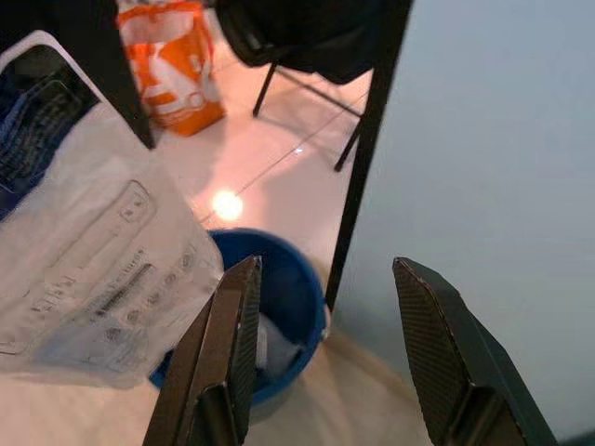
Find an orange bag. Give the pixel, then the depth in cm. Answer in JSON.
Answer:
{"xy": [172, 56], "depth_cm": 107.0}

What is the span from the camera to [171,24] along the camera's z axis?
1222mm

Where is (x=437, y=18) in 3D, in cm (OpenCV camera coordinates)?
(11.5, -16.9, 31.2)

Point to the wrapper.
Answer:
(85,280)

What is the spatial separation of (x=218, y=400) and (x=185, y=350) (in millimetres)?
14

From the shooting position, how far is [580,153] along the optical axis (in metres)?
0.310

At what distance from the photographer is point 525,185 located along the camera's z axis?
356mm

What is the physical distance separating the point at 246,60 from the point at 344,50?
24.4cm

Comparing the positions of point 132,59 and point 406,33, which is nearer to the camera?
point 406,33

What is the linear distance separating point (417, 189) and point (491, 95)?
5.45 inches

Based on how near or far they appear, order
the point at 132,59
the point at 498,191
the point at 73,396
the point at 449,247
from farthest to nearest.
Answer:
the point at 132,59 → the point at 73,396 → the point at 449,247 → the point at 498,191

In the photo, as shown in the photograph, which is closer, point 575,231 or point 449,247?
point 575,231

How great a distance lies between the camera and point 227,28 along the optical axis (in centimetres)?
94.1

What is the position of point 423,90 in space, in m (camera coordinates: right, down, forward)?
(0.120, -0.125, 0.360)

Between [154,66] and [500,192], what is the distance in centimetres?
102.2

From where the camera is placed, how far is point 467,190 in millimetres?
399

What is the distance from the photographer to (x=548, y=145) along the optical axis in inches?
12.61

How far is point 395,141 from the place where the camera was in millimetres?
417

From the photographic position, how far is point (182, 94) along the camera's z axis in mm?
1164

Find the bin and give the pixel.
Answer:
(280, 308)
